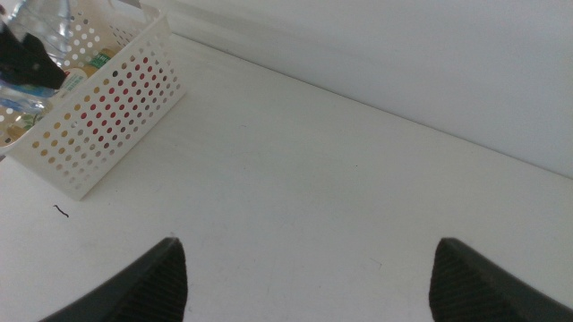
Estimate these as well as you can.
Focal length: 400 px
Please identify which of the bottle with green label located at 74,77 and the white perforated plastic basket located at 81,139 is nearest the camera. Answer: The white perforated plastic basket
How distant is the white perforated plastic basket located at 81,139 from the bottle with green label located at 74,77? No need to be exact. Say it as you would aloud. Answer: Seventeen centimetres
